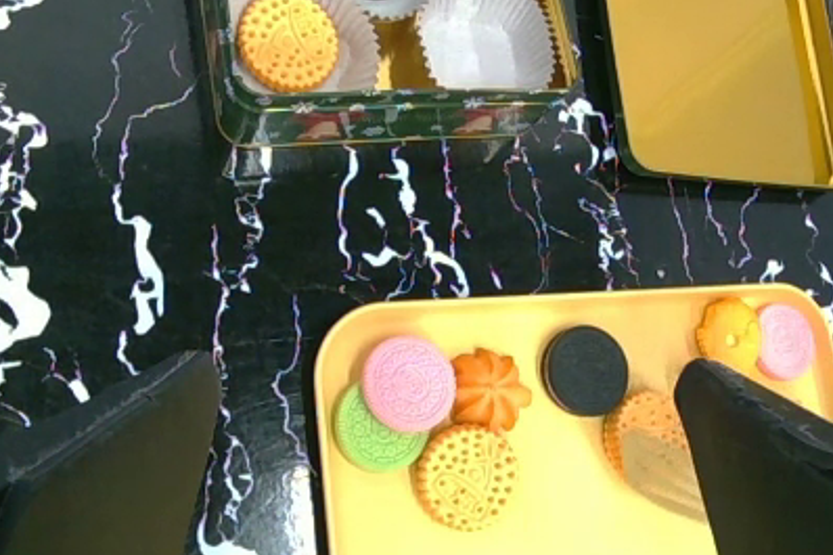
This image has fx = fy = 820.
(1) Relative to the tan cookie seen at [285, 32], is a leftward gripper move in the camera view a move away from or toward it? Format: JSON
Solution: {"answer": "toward"}
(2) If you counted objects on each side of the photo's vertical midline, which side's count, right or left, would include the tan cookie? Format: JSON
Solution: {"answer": "left"}
